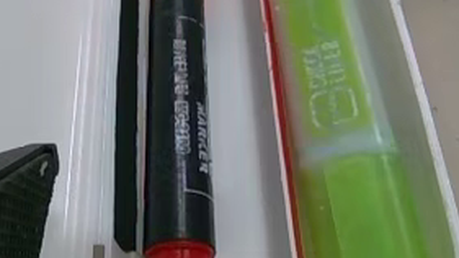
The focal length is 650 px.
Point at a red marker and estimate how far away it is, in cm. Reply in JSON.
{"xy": [177, 227], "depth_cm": 16.3}
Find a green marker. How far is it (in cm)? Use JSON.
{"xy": [366, 255], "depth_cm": 14.9}
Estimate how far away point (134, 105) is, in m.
0.194
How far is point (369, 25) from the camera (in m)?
0.192
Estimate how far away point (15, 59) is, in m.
0.172
